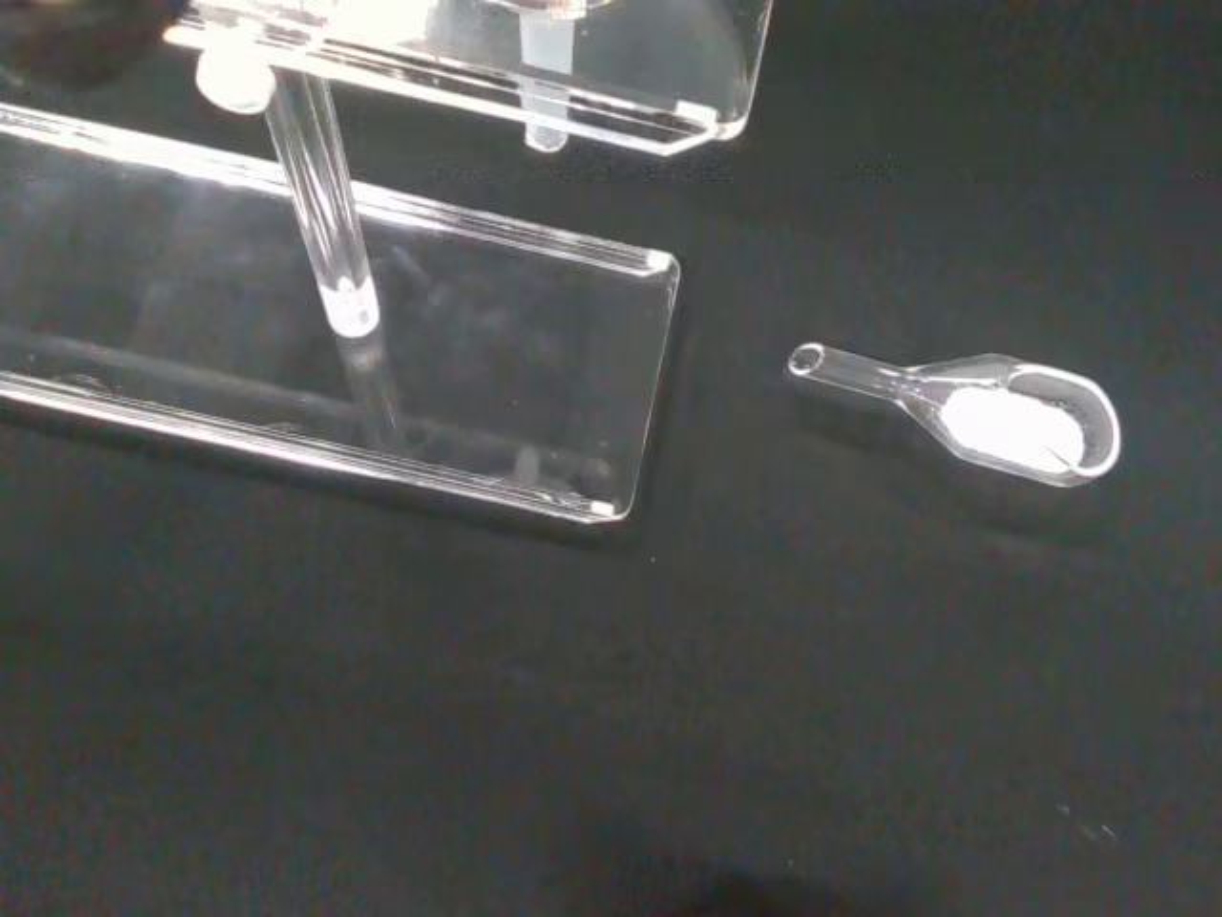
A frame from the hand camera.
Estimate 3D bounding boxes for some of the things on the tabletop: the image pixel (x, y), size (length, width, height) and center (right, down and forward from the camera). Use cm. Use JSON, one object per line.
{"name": "clear glass scoop", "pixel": [1045, 425], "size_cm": [10.5, 3.2, 2.2], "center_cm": [11.1, -1.8, 37.5]}

